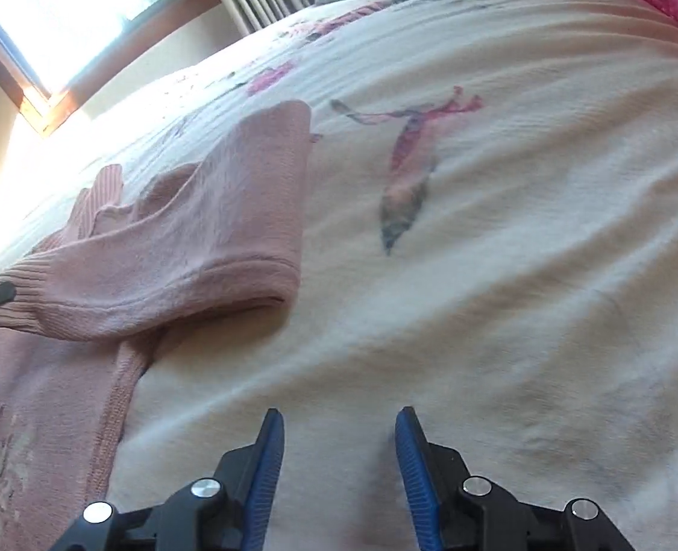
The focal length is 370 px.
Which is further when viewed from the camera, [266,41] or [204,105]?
[266,41]

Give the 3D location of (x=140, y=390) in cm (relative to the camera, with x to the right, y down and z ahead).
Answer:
(-12.5, 6.9, 20.1)

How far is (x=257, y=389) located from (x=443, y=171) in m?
0.154

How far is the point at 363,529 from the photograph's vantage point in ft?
0.369

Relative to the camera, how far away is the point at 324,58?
0.351 m

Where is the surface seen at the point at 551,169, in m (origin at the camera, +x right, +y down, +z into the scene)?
(0.115, -0.061, 0.174)

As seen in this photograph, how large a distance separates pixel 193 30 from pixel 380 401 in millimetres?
1990

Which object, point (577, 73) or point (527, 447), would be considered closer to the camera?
point (527, 447)

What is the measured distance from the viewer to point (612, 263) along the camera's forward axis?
0.134 meters

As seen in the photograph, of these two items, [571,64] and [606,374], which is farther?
[571,64]

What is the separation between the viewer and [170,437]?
0.170 metres

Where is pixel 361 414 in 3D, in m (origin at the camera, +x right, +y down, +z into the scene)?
(0.009, 0.056, 0.142)

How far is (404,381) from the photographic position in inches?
5.65

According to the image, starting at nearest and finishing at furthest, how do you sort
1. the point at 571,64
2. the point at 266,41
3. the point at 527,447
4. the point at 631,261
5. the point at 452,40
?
1. the point at 527,447
2. the point at 631,261
3. the point at 571,64
4. the point at 452,40
5. the point at 266,41

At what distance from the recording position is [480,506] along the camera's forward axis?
0.065 meters

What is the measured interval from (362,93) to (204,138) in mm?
202

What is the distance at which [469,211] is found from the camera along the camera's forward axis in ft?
0.590

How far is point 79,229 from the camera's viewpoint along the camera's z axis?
412 mm

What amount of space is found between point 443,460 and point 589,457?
63mm

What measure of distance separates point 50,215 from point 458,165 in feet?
2.335

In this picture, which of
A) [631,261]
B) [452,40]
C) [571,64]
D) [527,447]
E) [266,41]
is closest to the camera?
[527,447]

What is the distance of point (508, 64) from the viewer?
0.234 meters

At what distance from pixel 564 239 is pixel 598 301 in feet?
0.116
